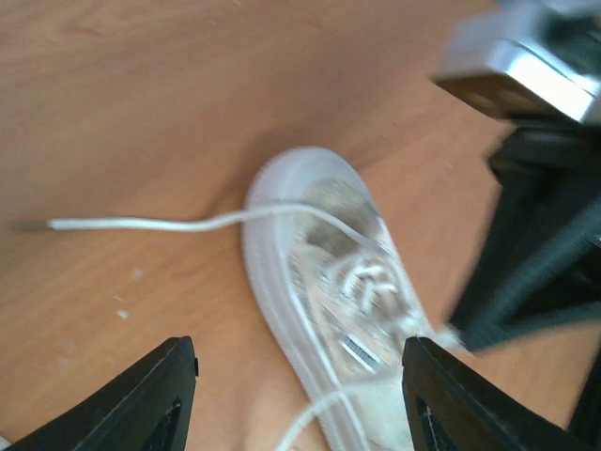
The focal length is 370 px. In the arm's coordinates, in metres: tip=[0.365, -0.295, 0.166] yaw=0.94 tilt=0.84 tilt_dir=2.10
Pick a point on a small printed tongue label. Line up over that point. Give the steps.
Small printed tongue label: pixel (351, 343)
Spot straight below the gripper: (200, 351)
Error right in the picture ≈ 0.074 m
Error up in the picture ≈ 0.005 m
Picture right, in the arm's axes = (cos(yaw), sin(yaw)) = (cos(0.94), sin(0.94)) = (0.590, 0.808)
Picture up, in the arm's axes = (-sin(yaw), cos(yaw)) = (-0.808, 0.590)
Move = error right × picture right + error up × picture up = 0.074 × (0.590, 0.808) + 0.005 × (-0.808, 0.590) = (0.040, 0.063) m
Target = tip + move = (0.365, -0.295) + (0.040, 0.063) = (0.405, -0.232) m
Distance to move = √(0.040² + 0.063²) = 0.075 m
Already lined up (within 0.02 m)? 0.075 ≥ 0.02, so no
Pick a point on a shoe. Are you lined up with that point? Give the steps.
Shoe: pixel (339, 303)
Spot straight below the gripper: (200, 351)
Error right in the picture ≈ 0.071 m
Error up in the picture ≈ 0.028 m
Picture right, in the arm's axes = (cos(yaw), sin(yaw)) = (cos(0.94), sin(0.94)) = (0.590, 0.808)
Picture up, in the arm's axes = (-sin(yaw), cos(yaw)) = (-0.808, 0.590)
Move = error right × picture right + error up × picture up = 0.071 × (0.590, 0.808) + 0.028 × (-0.808, 0.590) = (0.019, 0.074) m
Target = tip + move = (0.365, -0.295) + (0.019, 0.074) = (0.384, -0.221) m
Distance to move = √(0.019² + 0.074²) = 0.076 m
Lined up (within 0.02 m)? 0.076 ≥ 0.02, so no
